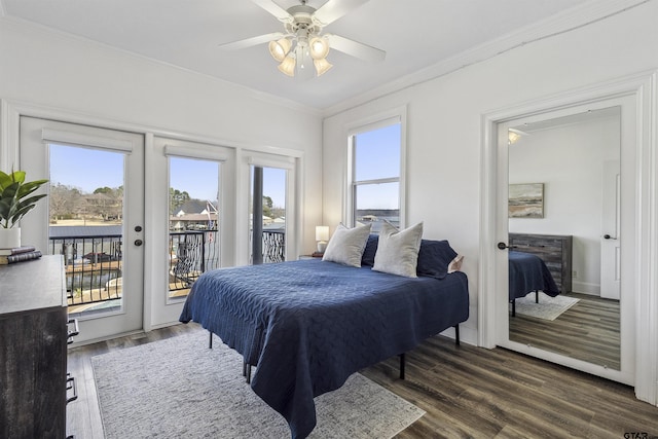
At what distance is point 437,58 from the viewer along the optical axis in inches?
120

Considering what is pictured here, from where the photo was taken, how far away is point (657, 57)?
200 centimetres

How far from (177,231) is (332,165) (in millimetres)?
2232

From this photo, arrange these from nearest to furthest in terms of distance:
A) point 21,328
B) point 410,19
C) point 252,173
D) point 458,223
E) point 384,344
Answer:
1. point 21,328
2. point 384,344
3. point 410,19
4. point 458,223
5. point 252,173

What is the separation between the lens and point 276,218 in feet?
13.9

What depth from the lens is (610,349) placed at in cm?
226

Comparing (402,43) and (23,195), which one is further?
(402,43)

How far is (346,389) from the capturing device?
2.16 metres

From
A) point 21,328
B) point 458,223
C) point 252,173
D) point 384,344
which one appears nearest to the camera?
point 21,328

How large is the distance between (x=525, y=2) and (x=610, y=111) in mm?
997

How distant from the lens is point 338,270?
9.35ft

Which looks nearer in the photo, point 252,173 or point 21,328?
point 21,328

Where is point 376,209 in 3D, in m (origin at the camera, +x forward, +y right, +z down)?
(4.06, 0.62, -0.13)

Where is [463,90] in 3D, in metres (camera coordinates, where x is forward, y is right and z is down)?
(3.02, 1.30, -1.25)

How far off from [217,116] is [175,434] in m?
3.06

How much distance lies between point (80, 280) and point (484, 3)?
410 cm

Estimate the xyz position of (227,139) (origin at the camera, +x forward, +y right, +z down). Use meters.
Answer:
(3.67, -1.19, -0.95)

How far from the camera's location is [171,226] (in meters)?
3.37

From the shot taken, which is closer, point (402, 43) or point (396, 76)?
point (402, 43)

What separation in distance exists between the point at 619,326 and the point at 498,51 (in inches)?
93.3

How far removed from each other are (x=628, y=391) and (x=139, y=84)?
473cm

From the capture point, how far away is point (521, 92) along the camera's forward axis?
2.63 m

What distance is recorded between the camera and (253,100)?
3889mm
